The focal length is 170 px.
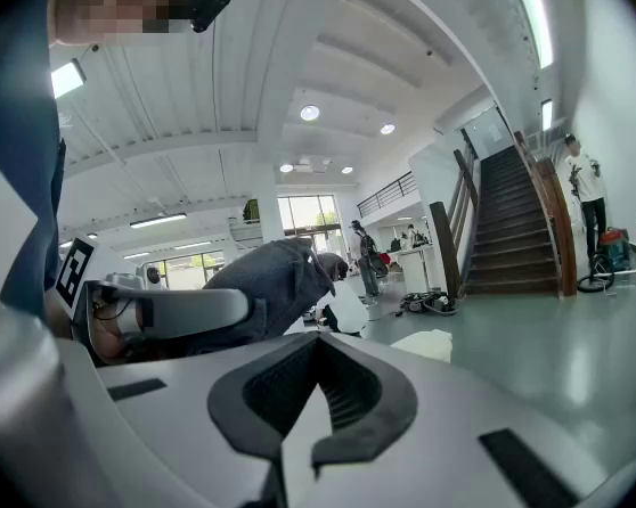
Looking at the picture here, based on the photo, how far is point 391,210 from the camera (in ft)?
23.162

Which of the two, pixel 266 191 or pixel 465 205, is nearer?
pixel 266 191

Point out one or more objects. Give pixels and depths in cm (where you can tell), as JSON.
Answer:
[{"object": "pale bin", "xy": [424, 346], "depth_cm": 63.9}, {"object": "cloth", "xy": [262, 294]}]

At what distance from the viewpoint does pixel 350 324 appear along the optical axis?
1.631 meters

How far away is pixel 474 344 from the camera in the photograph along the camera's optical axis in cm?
95.0

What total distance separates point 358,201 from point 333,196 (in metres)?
1.409

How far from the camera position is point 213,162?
7.012 ft

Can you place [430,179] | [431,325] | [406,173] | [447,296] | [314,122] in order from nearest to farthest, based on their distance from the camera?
[431,325], [447,296], [430,179], [314,122], [406,173]

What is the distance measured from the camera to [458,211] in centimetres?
230.0

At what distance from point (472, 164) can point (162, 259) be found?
10.669 metres

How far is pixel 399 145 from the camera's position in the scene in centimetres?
608.0

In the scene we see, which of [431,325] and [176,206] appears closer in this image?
[431,325]

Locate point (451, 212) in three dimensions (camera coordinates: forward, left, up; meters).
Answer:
(2.184, -2.035, 0.625)

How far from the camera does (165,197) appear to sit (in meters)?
2.499

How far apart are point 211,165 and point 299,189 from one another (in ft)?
19.087

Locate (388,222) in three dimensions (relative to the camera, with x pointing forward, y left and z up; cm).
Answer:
(830.3, -355.6, 158.8)

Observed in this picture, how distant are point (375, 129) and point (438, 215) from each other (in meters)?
6.302

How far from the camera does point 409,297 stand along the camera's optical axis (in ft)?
6.786
